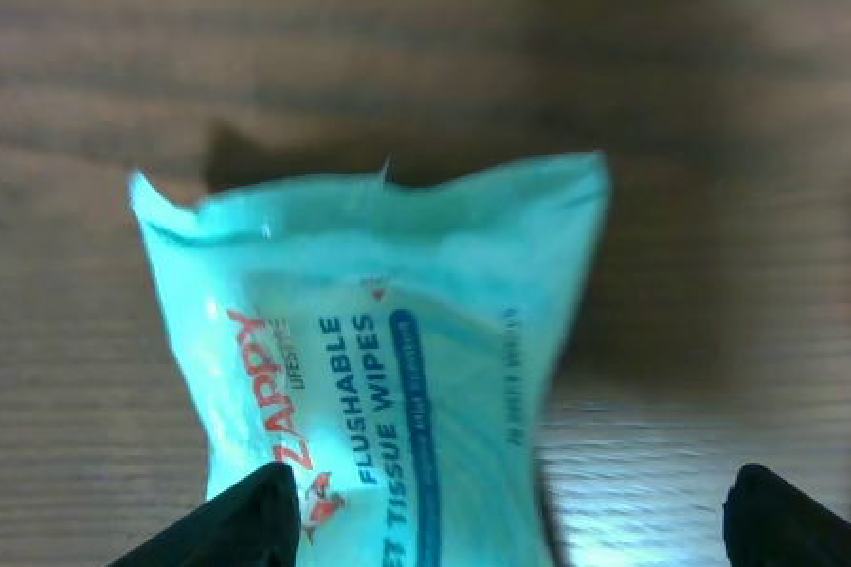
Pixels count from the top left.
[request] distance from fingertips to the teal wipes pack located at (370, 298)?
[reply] 45 millimetres
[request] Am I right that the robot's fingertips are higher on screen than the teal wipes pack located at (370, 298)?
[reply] no
